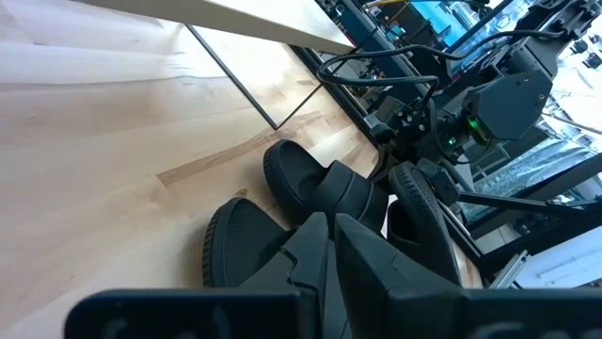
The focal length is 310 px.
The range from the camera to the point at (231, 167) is 28.7 centimetres.
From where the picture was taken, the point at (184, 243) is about 20.4 centimetres away.
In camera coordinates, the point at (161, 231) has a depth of 19.8 centimetres.
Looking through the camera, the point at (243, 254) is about 20.8 centimetres away.
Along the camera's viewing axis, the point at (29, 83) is 19.5 centimetres out.
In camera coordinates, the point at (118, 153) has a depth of 21.1 centimetres.
